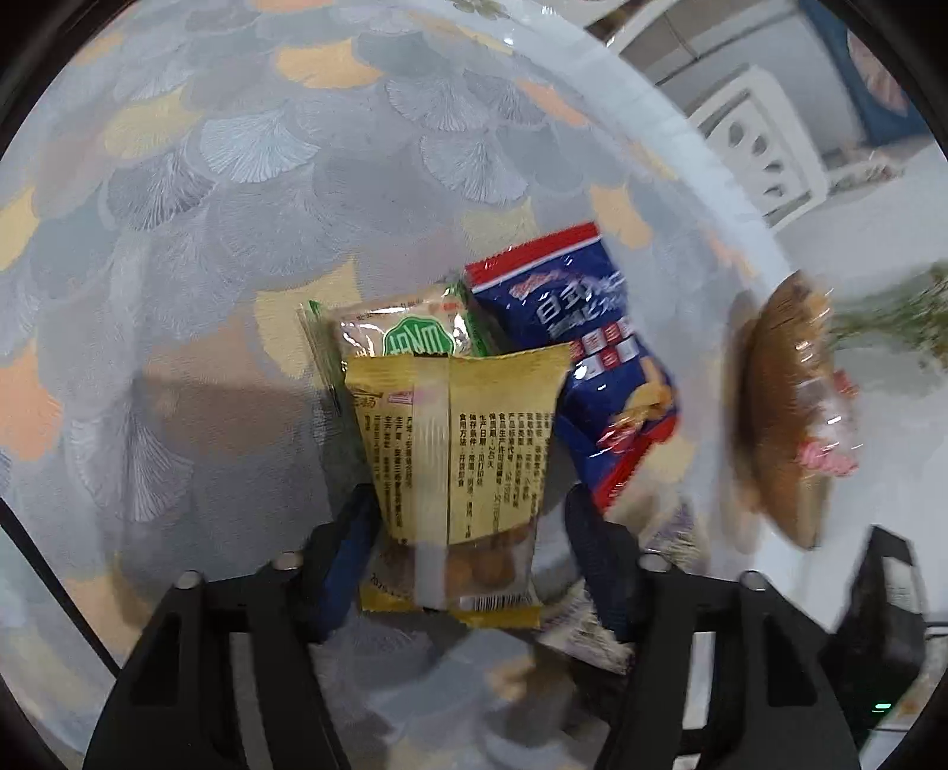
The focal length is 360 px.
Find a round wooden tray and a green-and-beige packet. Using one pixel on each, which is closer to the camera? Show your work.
Round wooden tray: at (781, 403), depth ≈ 18.3 cm
Green-and-beige packet: at (409, 332), depth ≈ 11.4 cm
Compare the depths: 11.4 < 18.3
Closer to the camera: green-and-beige packet
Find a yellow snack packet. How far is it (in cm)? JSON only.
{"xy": [456, 451], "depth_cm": 9.8}
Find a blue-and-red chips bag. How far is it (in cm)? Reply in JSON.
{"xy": [580, 344], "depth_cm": 12.5}
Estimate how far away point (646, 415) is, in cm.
13.7
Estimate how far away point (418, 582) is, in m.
0.100
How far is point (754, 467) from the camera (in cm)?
22.5
